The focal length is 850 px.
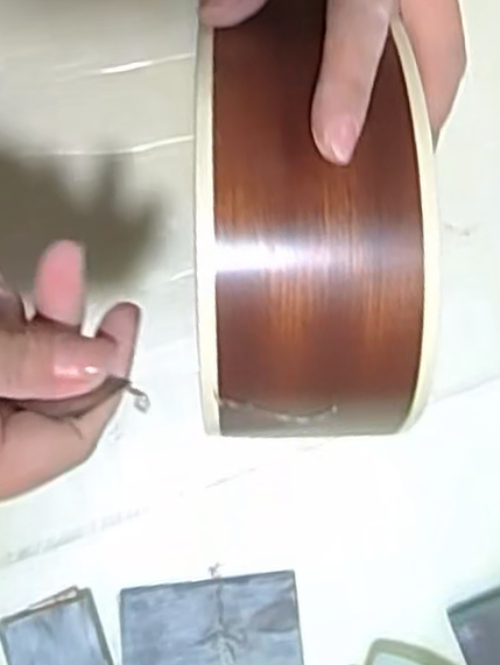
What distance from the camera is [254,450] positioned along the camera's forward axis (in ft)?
1.369

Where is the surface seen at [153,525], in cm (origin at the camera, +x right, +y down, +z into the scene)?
(-4.4, 8.3, 41.5)

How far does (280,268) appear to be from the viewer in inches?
9.27

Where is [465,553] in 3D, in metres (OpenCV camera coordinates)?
(0.097, 0.095, 0.418)

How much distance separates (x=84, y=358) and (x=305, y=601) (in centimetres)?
21.1

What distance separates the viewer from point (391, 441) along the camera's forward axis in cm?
42.0

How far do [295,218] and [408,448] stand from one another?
8.34 inches

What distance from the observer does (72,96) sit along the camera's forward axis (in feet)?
1.325

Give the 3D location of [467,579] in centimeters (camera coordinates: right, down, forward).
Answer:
(9.8, 10.6, 41.8)

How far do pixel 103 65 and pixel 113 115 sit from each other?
26mm

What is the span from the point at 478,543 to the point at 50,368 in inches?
9.83

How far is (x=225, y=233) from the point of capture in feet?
0.767

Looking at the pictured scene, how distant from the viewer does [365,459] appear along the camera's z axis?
41.8cm

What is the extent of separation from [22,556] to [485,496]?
21.1 centimetres

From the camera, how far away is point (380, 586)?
0.418m

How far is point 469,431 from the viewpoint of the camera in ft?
1.372

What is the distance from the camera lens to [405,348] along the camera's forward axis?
0.811 feet

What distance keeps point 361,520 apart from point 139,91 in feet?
0.741
